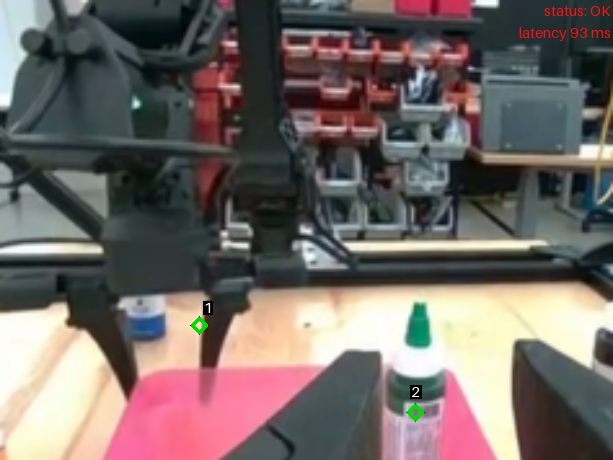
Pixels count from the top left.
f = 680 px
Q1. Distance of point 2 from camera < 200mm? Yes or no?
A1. No

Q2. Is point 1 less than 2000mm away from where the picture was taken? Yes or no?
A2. Yes

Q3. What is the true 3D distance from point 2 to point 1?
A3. 322mm

